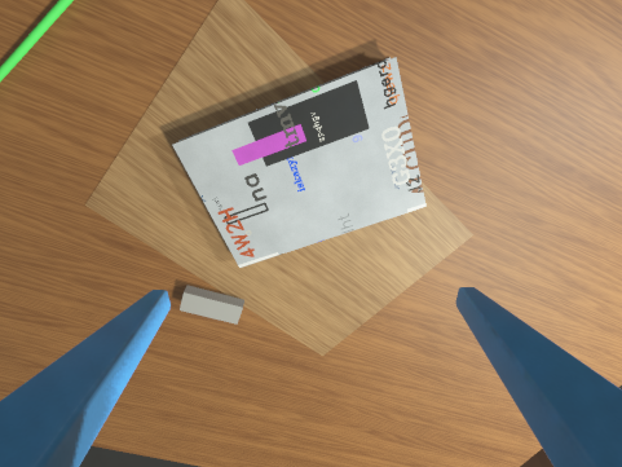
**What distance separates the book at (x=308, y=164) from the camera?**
around 273 mm

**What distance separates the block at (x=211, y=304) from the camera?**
around 340 mm

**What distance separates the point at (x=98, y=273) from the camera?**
around 333 mm

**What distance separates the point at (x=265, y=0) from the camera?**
around 237 mm

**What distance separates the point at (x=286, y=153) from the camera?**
around 268 mm

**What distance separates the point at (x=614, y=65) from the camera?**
around 265 mm

